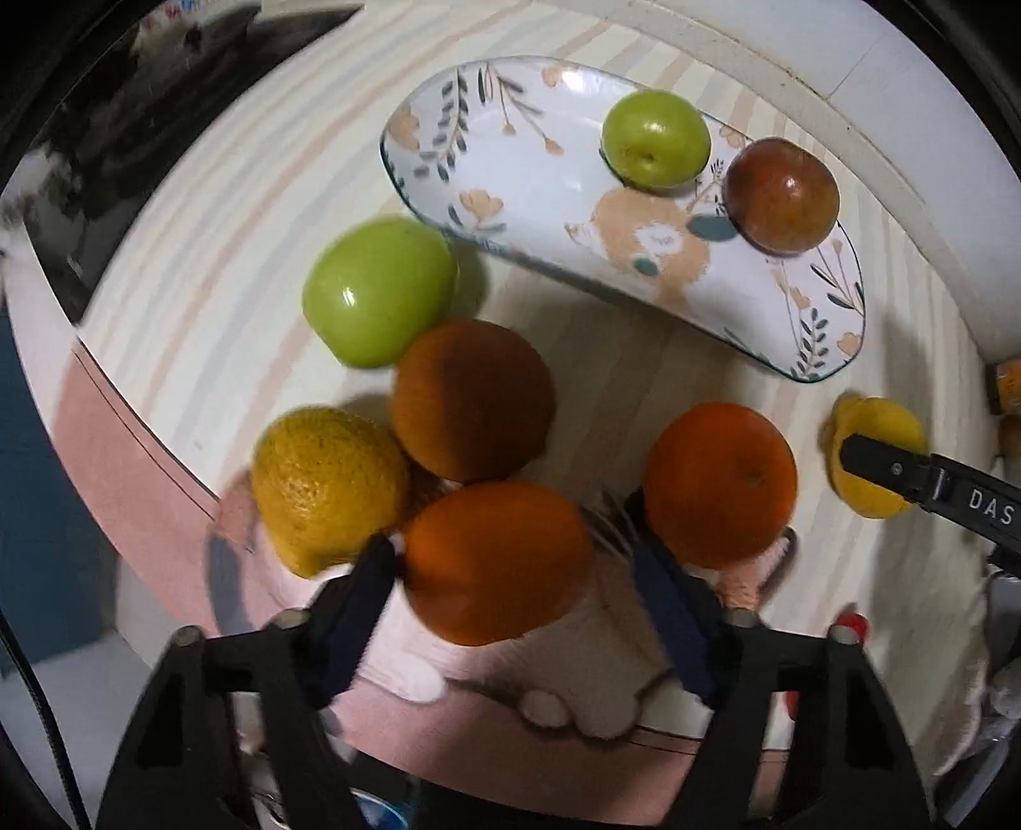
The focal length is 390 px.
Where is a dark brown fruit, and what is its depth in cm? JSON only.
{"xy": [473, 399], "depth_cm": 11.1}
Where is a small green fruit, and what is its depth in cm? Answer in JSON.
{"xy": [656, 139], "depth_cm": 12.7}
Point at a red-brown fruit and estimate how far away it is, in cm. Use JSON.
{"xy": [782, 195], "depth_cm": 12.3}
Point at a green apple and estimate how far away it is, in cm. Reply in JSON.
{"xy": [377, 291], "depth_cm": 11.3}
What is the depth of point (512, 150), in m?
0.165
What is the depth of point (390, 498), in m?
0.118
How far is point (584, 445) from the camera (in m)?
0.161
